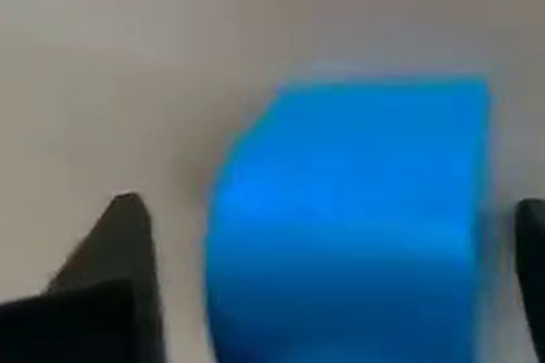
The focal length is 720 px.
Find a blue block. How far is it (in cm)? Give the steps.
Pixel: (343, 243)
Opposite edges: (206, 285), (479, 289)
Span in pixels = √((479 - 206)² + (289 - 285)²) = 273 px
Physical span ≈ 3.2 cm
Depth = focal length × physical span / span in pixels = 720 × 3.2 / 273 = 8.4 cm
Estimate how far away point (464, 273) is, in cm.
8.1
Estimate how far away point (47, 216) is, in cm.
13.6
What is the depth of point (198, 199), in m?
0.126
